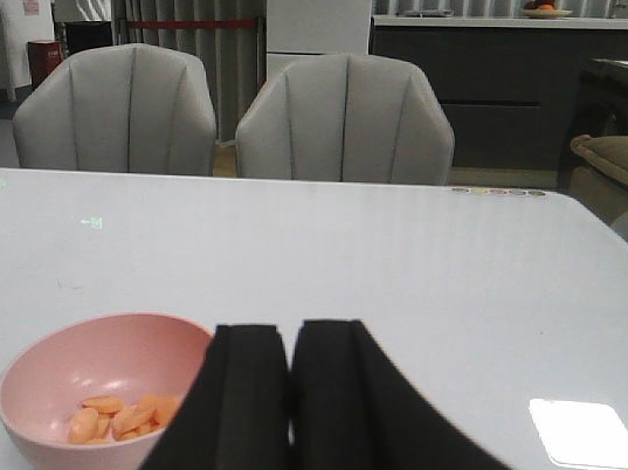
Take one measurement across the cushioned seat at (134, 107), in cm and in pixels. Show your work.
Real size: about 44.2 cm
Endpoints: (23, 103), (214, 111)
Size in pixels = sqrt((214 - 23)^2 + (111 - 103)^2) = 191 px
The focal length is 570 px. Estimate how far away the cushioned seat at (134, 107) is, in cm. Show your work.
Depth = focal length * real size / size in pixels = 570 * 44.2 / 191 = 131.9 cm
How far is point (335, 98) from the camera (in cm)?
134.1
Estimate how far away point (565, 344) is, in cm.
50.0
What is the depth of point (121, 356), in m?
0.413
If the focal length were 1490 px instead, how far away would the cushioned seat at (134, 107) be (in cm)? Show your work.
Depth = focal length * real size / size in pixels = 1490 * 44.2 / 191 = 344.8 cm
